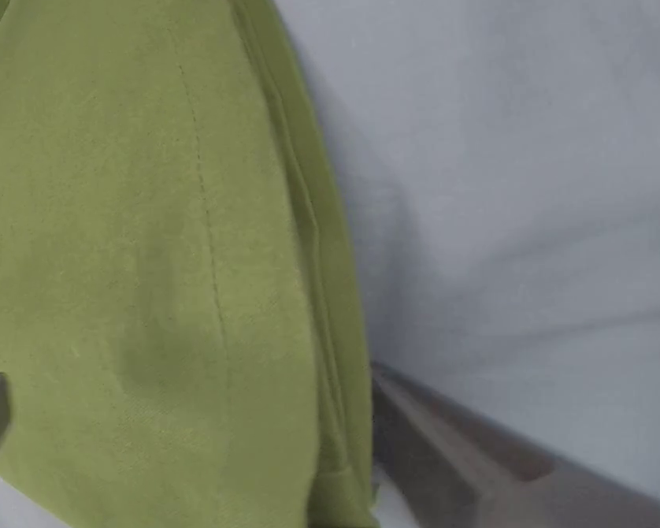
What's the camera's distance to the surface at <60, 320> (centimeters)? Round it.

11 cm.

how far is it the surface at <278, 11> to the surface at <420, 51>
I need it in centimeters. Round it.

4 cm.

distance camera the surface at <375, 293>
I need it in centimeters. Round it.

9 cm.

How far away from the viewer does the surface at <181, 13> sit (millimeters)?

90 mm.

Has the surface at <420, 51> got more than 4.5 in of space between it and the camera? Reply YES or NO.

NO.

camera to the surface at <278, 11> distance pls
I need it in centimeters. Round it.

9 cm.

